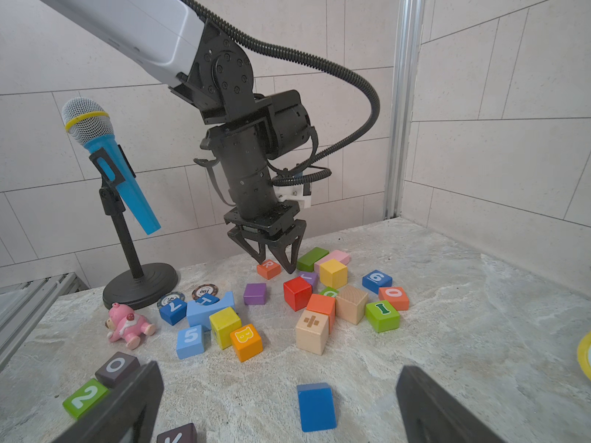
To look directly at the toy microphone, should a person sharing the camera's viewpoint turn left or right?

left

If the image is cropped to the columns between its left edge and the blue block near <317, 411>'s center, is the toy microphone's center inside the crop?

yes

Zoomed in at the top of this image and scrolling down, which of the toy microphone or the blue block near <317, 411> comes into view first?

the toy microphone

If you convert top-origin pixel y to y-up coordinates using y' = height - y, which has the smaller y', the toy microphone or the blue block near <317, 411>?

the blue block

